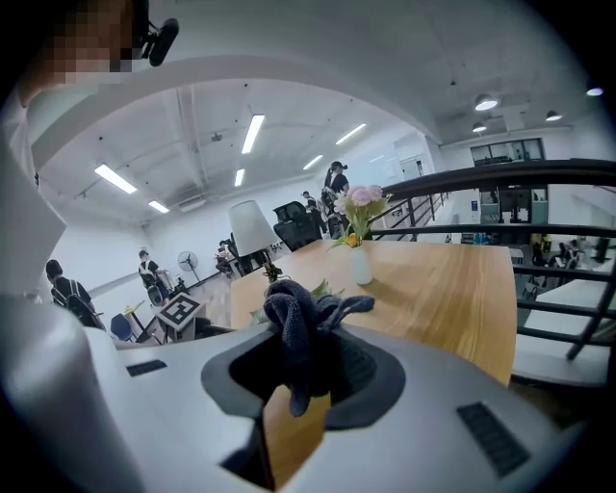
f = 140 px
<question>What's the distance to the lamp seen at (253,231) from the camera position?
A: 46.4 cm
B: 12.1 cm
C: 23.7 cm</question>
<answer>A</answer>
<question>How far is the spot at (287,292) from where the picture was taken?
A: 8.9 cm
B: 4.4 cm
C: 17.8 cm</question>
<answer>A</answer>
<question>The spot at (402,272) — depth?
A: 41.4 cm
B: 22.4 cm</question>
<answer>A</answer>
<question>I want the one farther from the camera, the flower vase seen at (362,266) or the spot at (201,244).
A: the spot at (201,244)
B: the flower vase seen at (362,266)</question>
<answer>A</answer>
<question>If I'm looking through this camera, how far away is the spot at (200,179)?
A: 374.2 cm
B: 215.8 cm</question>
<answer>A</answer>
<question>please estimate depth for the spot at (408,192)
A: 174.8 cm
B: 309.6 cm
C: 55.7 cm
D: 98.7 cm</question>
<answer>C</answer>
<question>depth of the spot at (243,222)
A: 27.0 cm
B: 77.3 cm
C: 45.7 cm</question>
<answer>C</answer>
